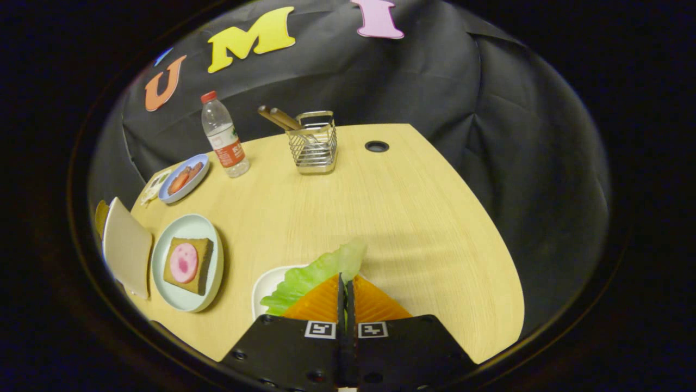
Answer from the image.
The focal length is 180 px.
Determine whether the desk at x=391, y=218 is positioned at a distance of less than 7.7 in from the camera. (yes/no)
No.
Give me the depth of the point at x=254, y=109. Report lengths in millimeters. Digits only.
486
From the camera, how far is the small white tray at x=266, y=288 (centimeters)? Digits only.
16.8
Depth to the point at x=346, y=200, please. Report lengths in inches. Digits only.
11.1
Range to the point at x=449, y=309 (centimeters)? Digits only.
13.9
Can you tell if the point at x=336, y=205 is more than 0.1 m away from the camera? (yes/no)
Yes.
